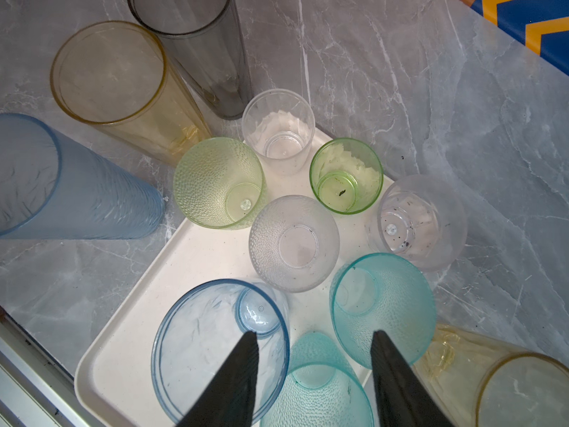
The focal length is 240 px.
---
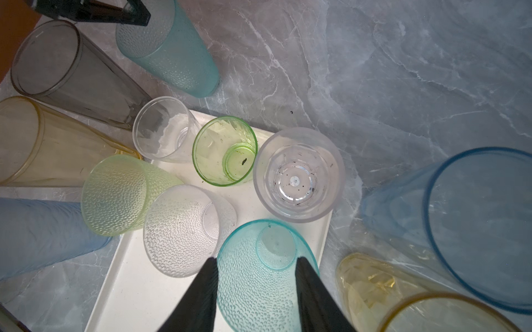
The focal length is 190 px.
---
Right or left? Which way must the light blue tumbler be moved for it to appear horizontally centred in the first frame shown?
left
